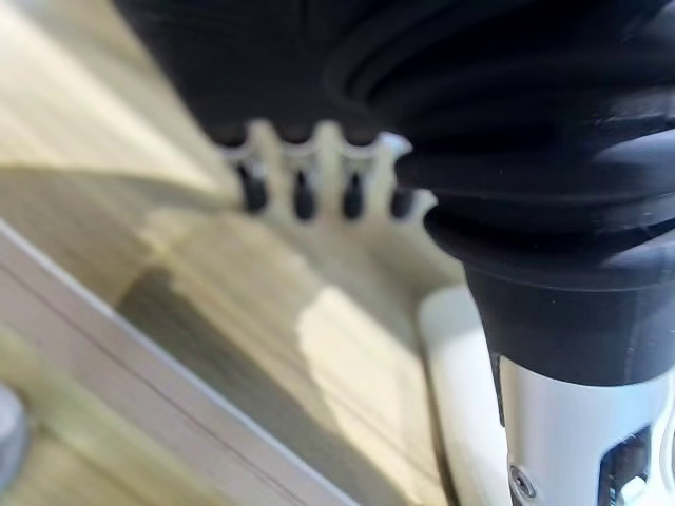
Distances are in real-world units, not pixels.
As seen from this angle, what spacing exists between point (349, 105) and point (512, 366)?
8.3 cm

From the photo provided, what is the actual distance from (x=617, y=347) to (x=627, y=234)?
3.0cm

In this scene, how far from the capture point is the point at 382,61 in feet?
0.210

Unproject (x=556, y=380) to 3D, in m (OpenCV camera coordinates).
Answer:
(0.055, 0.028, 0.086)

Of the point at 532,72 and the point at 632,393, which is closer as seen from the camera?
the point at 532,72

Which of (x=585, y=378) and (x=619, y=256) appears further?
(x=585, y=378)

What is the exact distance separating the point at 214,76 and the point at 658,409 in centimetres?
14.1

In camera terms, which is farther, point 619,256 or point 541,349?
point 541,349

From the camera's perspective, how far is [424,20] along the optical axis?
55 mm

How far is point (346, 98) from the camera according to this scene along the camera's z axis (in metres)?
0.078

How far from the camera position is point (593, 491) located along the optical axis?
98 millimetres

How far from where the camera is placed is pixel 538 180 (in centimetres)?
5.8

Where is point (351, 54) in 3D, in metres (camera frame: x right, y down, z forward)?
(0.001, -0.043, 0.065)

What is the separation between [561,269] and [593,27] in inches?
1.49

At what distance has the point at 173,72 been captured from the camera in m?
0.081

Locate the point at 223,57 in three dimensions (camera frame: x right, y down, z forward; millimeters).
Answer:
(-27, -48, 75)

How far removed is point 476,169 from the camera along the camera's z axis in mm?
63

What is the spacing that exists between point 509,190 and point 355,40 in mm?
40

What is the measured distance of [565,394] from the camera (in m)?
0.086

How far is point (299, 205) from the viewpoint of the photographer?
5.88 inches
